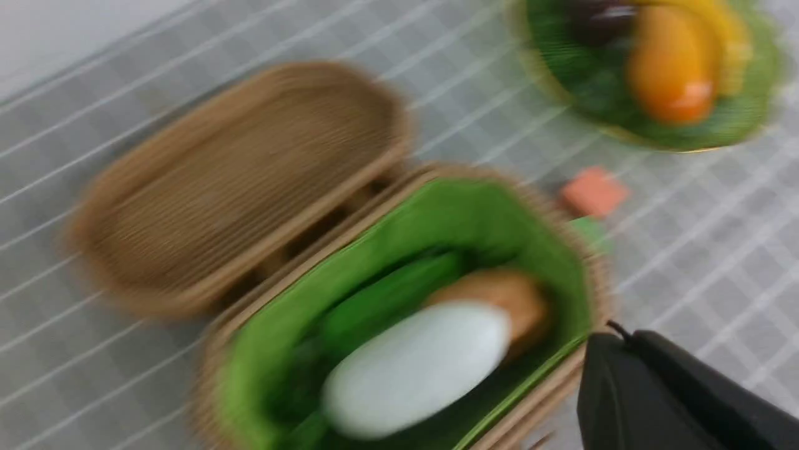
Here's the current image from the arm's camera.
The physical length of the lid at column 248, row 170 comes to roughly 25.1 centimeters.
